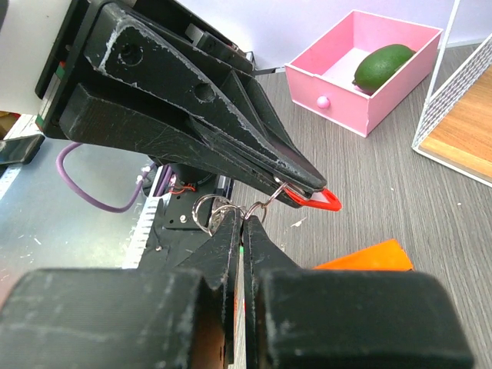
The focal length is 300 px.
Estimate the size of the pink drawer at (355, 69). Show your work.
True size ≈ 18.1 cm
Edges: (315, 111), (404, 21)
Size in pixels = √((404 − 315)² + (111 − 21)²) = 127 px
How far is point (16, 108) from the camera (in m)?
0.118
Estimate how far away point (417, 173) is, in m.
0.381
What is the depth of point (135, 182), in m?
0.507
